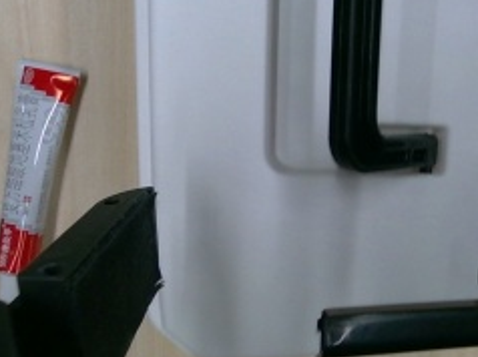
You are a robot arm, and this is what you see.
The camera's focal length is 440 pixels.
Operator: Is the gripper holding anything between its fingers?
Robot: No, there is nothing visible between the gripper's fingers.
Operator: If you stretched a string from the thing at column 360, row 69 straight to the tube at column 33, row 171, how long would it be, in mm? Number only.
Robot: 196
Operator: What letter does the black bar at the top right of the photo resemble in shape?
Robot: The letter L
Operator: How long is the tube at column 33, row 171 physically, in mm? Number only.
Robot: 119
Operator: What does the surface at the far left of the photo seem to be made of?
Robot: It seems to be made of light-coloured wood or a wood-look material.
